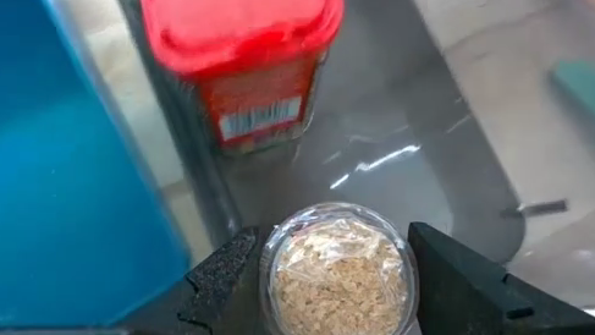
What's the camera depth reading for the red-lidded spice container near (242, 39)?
93 millimetres
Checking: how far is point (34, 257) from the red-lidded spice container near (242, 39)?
130 millimetres
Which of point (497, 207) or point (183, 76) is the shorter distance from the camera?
Point (183, 76)
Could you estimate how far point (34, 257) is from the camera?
156 millimetres
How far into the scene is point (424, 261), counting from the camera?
90 millimetres
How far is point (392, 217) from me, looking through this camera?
172 millimetres
